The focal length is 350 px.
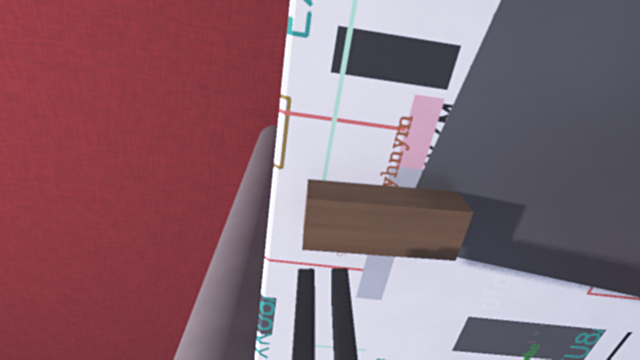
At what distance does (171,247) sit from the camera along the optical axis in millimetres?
1108

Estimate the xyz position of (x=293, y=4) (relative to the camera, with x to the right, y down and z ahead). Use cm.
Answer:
(-0.9, -5.8, 11.8)

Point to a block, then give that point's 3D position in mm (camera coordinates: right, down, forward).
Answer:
[384,220], at (25, 16, 137)

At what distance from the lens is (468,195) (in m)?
0.15

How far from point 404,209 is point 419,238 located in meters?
0.02

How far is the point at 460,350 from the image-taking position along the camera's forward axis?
0.652 ft

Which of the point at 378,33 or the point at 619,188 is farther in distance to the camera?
the point at 619,188

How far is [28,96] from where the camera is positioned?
0.88 metres

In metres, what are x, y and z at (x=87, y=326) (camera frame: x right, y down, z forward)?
(-0.828, 0.522, 1.265)

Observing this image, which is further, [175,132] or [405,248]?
[175,132]

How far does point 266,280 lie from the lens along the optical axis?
0.17 m

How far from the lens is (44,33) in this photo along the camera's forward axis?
32.21 inches

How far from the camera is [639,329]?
0.634ft

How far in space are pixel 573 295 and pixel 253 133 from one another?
0.84m

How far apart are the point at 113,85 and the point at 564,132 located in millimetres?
977

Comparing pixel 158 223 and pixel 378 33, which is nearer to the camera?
pixel 378 33

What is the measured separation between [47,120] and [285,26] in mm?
660

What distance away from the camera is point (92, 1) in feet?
2.59
